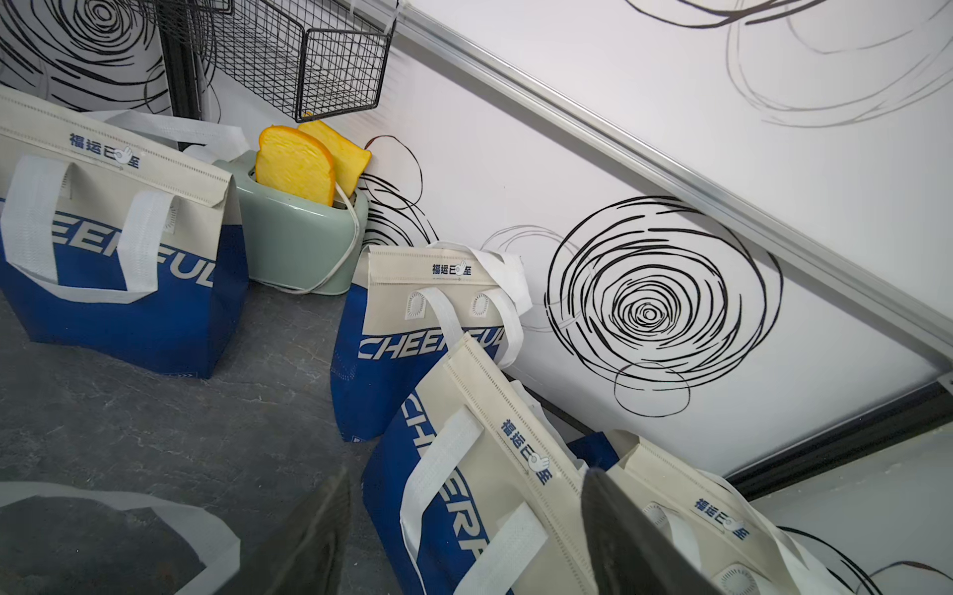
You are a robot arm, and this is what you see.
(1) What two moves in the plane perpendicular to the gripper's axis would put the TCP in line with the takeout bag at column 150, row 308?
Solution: Left: 336 mm, down: 80 mm.
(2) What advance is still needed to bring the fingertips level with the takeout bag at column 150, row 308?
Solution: 243 mm.
